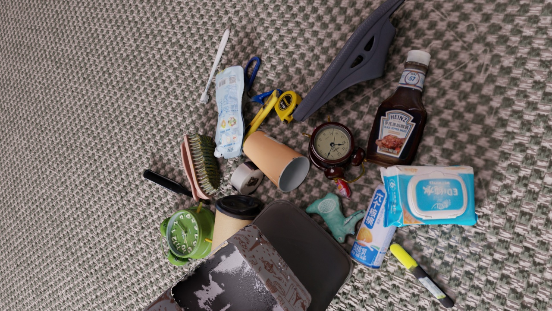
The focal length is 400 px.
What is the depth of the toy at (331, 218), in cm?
70.2
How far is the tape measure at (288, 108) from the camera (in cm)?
77.8
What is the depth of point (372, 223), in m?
0.621
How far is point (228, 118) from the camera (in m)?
0.820
